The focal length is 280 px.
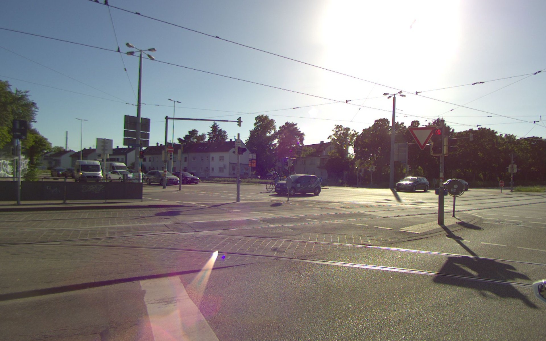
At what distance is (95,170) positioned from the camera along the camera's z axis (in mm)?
29868

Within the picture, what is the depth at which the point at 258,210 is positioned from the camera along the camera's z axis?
11.4 m

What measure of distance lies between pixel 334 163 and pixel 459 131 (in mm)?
49594

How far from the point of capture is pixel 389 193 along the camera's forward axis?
75.1 feet

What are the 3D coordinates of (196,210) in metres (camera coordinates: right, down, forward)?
(-3.02, 1.41, 10.83)

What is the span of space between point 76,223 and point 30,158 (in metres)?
26.7

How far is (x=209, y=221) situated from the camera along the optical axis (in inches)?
336

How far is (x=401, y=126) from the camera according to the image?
66817 millimetres

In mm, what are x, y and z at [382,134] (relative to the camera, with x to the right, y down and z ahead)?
(21768, -7323, 56548)

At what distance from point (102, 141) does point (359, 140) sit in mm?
53997

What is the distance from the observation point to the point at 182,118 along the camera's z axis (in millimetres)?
25105

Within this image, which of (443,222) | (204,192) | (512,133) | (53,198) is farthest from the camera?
(512,133)

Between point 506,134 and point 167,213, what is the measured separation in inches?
3411

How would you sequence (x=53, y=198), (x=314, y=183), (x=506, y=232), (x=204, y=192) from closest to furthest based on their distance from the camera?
(x=506, y=232), (x=53, y=198), (x=204, y=192), (x=314, y=183)

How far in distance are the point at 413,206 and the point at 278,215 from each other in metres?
8.03

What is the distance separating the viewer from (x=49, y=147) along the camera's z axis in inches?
1089

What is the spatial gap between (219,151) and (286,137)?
1892 centimetres

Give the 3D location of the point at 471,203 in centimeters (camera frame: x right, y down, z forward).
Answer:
(1146, 175, 1633)

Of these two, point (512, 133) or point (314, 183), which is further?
point (512, 133)

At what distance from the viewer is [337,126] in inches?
2607

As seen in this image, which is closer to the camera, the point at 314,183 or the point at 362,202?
the point at 362,202

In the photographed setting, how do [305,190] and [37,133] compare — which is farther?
[37,133]

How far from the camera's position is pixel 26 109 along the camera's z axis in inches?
1650
